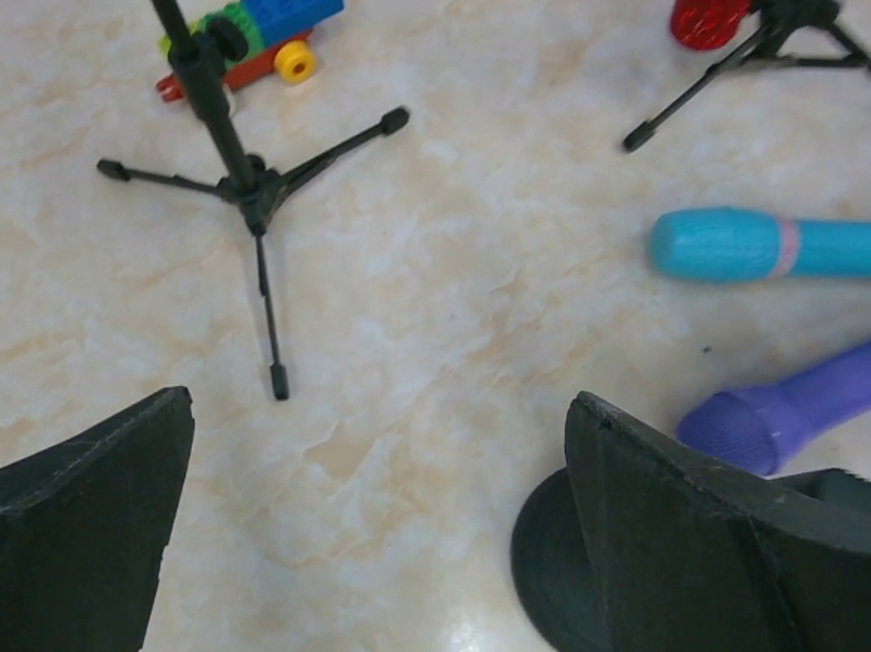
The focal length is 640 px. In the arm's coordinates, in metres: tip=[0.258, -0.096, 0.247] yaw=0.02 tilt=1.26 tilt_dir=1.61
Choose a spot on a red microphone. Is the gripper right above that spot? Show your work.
Red microphone: pixel (696, 21)
Spot straight below the gripper: (402, 514)
Gap right in the picture ≈ 0.175 m
Gap up in the picture ≈ 0.261 m
Picture right, in the arm's axes = (cos(yaw), sin(yaw)) = (cos(0.02), sin(0.02)) = (1.000, 0.020)
Picture up, in the arm's axes = (-sin(yaw), cos(yaw)) = (-0.020, 1.000)
Move = gap right × picture right + gap up × picture up = 0.175 × (1.000, 0.020) + 0.261 × (-0.020, 1.000) = (0.170, 0.265) m
Target = tip + move = (0.258, -0.096) + (0.170, 0.265) = (0.428, 0.169) m
Length of the move = √(0.170² + 0.265²) = 0.315 m
Lined up (within 0.02 m)? 0.315 ≥ 0.02, so no
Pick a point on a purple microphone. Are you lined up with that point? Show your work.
Purple microphone: pixel (752, 425)
Spot straight below the gripper: (402, 514)
Gap right in the picture ≈ 0.177 m
Gap up in the picture ≈ 0.036 m
Picture right, in the arm's axes = (cos(yaw), sin(yaw)) = (cos(0.02), sin(0.02)) = (1.000, 0.020)
Picture up, in the arm's axes = (-sin(yaw), cos(yaw)) = (-0.020, 1.000)
Move = gap right × picture right + gap up × picture up = 0.177 × (1.000, 0.020) + 0.036 × (-0.020, 1.000) = (0.176, 0.040) m
Target = tip + move = (0.258, -0.096) + (0.176, 0.040) = (0.434, -0.056) m
Length of the move = √(0.176² + 0.040²) = 0.180 m
Lined up (within 0.02 m)? 0.180 ≥ 0.02, so no
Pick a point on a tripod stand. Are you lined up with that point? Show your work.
Tripod stand: pixel (253, 187)
Spot straight below the gripper: (402, 514)
Gap right in the picture ≈ -0.083 m
Gap up in the picture ≈ 0.182 m
Picture right, in the arm's axes = (cos(yaw), sin(yaw)) = (cos(0.02), sin(0.02)) = (1.000, 0.020)
Picture up, in the arm's axes = (-sin(yaw), cos(yaw)) = (-0.020, 1.000)
Move = gap right × picture right + gap up × picture up = -0.083 × (1.000, 0.020) + 0.182 × (-0.020, 1.000) = (-0.087, 0.180) m
Target = tip + move = (0.258, -0.096) + (-0.087, 0.180) = (0.171, 0.084) m
Length of the move = √((-0.087)² + 0.180²) = 0.200 m
Lined up (within 0.02 m)? 0.200 ≥ 0.02, so no
